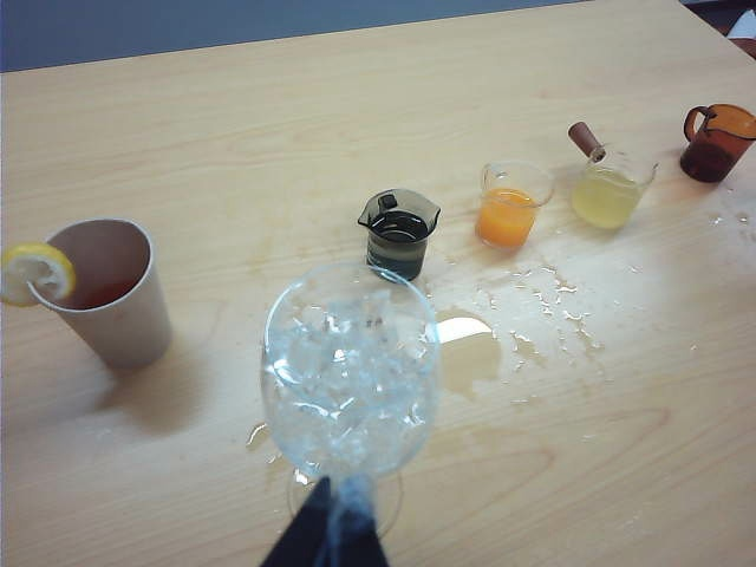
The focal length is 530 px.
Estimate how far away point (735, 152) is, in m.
0.544
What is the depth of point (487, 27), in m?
0.736
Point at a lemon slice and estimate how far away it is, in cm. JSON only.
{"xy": [40, 265], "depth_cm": 32.7}
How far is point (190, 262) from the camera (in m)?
0.459
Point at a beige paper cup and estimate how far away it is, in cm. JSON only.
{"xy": [113, 310], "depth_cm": 32.6}
